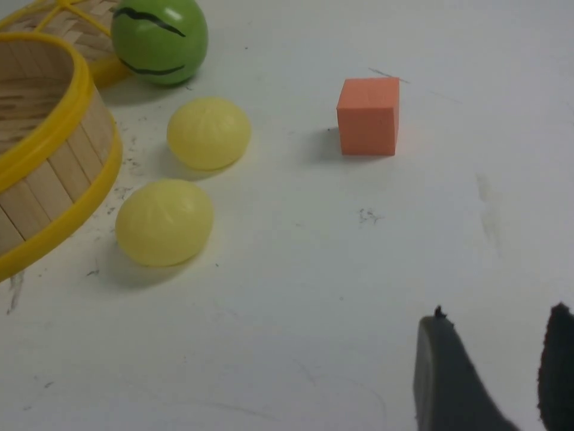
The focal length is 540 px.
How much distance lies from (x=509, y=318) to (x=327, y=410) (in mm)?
92

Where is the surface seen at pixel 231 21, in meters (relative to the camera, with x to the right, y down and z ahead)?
(-0.054, -0.186, 0.525)

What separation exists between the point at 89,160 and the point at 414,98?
0.222 meters

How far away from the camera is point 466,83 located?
381 mm

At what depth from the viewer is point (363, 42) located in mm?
450

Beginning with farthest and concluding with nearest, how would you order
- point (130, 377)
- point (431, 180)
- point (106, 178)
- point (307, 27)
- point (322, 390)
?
point (307, 27) → point (106, 178) → point (431, 180) → point (130, 377) → point (322, 390)

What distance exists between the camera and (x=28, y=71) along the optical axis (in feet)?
1.432

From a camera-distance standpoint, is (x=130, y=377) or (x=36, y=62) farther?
(x=36, y=62)

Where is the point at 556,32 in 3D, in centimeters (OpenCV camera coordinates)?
(19.9, -13.5, 40.6)

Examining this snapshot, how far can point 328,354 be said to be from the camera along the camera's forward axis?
0.249m

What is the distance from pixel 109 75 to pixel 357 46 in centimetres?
20.8

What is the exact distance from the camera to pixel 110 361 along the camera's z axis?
26.9 centimetres

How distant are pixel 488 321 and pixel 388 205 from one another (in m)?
0.090

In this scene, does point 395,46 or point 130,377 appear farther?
point 395,46

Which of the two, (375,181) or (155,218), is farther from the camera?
(375,181)

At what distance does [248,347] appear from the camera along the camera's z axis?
260 millimetres

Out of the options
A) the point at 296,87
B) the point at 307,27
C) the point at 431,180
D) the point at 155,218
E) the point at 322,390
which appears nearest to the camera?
the point at 322,390

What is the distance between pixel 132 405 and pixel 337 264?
122 millimetres

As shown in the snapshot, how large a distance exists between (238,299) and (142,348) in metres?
0.054

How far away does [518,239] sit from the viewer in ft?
0.905

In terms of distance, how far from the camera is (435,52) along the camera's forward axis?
1.367 ft

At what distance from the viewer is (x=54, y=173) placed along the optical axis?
0.321 m

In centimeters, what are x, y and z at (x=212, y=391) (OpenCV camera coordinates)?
(-3.4, 8.1, 24.7)
